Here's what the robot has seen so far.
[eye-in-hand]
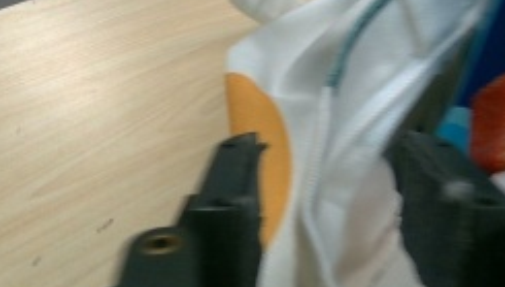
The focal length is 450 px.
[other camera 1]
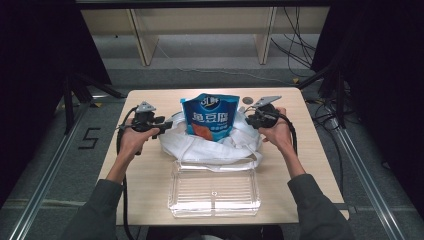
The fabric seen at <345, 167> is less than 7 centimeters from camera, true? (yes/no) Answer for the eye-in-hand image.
No
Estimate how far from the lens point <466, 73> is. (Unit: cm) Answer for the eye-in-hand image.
16.2 centimeters
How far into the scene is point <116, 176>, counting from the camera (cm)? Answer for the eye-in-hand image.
25.1 centimeters
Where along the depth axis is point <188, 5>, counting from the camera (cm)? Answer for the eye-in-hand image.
33.4 centimeters
